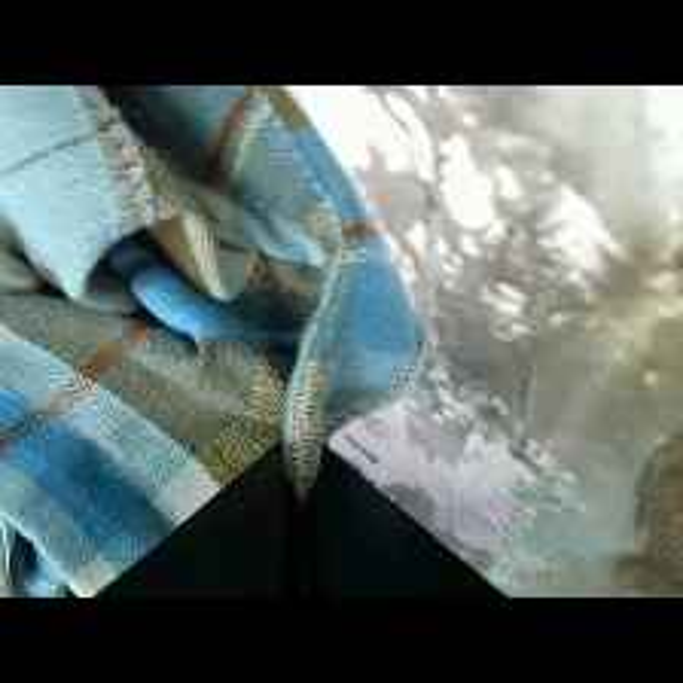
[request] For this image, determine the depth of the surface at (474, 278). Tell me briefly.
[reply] About 13.2 centimeters from the camera.
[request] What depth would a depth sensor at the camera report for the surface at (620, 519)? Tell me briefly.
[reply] Maybe 14.8 centimeters.
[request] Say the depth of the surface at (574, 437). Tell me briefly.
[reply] Estimated at 14.1 centimeters.
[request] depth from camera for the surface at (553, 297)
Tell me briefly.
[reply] The surface at (553, 297) sits about 12.4 centimeters away.
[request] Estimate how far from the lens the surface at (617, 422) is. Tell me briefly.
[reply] Maybe 13.2 centimeters.
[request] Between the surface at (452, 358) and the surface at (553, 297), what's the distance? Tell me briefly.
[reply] It comes to 3.0 centimeters.
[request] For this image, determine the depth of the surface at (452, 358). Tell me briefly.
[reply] Around 14.9 centimeters.
